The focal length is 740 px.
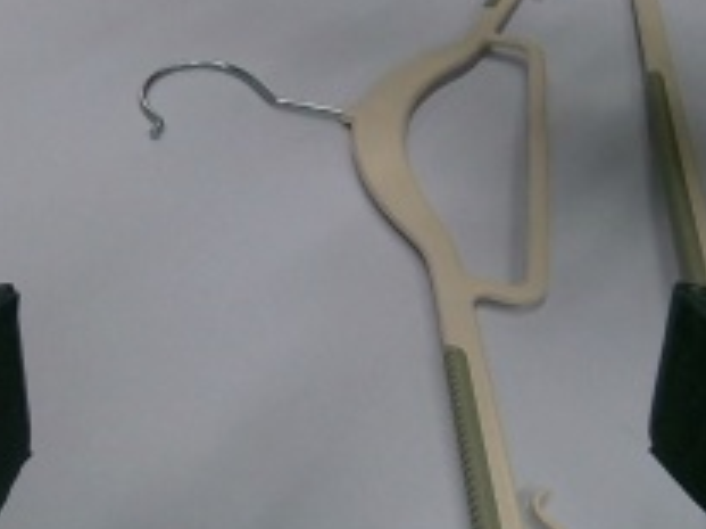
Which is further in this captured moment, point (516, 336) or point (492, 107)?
point (492, 107)

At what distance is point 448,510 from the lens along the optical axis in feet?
0.604

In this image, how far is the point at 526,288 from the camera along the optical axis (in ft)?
0.778

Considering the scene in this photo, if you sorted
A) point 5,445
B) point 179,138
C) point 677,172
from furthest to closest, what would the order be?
point 677,172, point 179,138, point 5,445

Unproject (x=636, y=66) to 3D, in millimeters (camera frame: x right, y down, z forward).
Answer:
(124, -88, 348)

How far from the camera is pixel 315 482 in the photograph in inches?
7.17

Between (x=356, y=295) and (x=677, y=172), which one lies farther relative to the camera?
(x=677, y=172)

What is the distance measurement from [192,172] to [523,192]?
0.117 metres

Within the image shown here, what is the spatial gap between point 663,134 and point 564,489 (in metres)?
0.172

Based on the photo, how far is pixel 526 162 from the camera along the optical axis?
0.286 metres

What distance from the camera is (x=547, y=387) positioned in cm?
21.6

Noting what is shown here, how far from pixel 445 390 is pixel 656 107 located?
17.9cm

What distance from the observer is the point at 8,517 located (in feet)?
0.527

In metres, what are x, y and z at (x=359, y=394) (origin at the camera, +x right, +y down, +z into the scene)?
(0.001, 0.035, 0.202)

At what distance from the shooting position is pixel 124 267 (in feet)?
0.711

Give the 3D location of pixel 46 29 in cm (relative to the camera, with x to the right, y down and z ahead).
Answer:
(-12.7, -9.7, 29.4)

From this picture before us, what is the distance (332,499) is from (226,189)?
11.4 cm

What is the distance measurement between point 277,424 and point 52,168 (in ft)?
0.394

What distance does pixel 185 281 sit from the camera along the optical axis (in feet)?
0.715

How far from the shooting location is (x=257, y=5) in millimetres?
333

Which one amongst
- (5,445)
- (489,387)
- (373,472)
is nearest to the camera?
(5,445)

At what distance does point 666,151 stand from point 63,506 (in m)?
0.252

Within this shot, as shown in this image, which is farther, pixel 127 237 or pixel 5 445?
pixel 127 237
